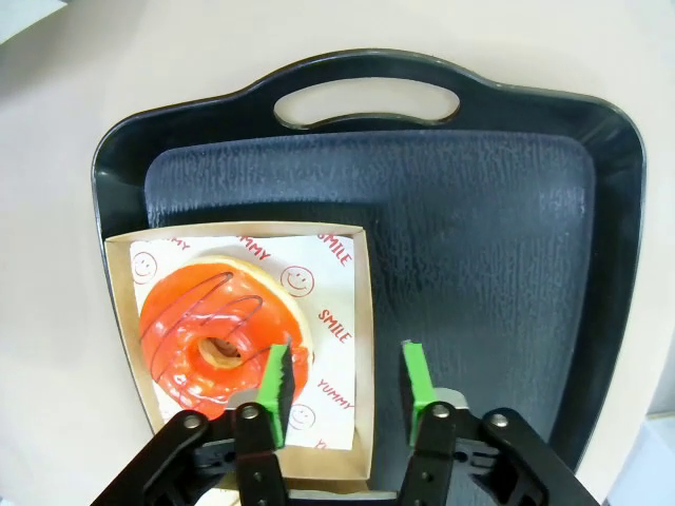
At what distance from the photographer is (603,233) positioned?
0.175 m

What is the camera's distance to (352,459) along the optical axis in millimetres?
199

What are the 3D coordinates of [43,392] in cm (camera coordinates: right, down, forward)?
(-26.8, 11.9, 25.8)

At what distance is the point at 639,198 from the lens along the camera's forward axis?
0.149 m

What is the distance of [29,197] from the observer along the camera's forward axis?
8.06 inches

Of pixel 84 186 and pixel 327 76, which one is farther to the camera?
pixel 84 186

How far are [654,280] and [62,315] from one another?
41.3 centimetres

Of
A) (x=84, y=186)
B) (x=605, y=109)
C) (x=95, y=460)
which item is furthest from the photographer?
(x=95, y=460)

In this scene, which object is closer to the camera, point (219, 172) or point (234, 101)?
point (234, 101)

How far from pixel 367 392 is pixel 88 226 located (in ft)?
0.648

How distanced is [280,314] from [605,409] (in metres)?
0.245

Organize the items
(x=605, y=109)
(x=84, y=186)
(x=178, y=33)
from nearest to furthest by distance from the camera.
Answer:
(x=605, y=109), (x=178, y=33), (x=84, y=186)

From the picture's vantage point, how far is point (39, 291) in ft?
0.738

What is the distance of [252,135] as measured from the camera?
17.9 cm

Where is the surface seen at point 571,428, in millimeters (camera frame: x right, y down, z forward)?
(155, 112, 205)

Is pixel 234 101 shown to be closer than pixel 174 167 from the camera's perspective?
Yes

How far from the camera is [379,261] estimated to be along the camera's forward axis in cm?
19.4

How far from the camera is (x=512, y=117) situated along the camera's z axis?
0.526ft

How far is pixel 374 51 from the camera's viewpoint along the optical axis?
134 mm

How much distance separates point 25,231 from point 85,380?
124 millimetres

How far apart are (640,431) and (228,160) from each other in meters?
0.366

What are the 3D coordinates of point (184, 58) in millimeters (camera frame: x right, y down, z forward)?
(-84, -110, 176)

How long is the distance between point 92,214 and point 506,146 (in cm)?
24.3
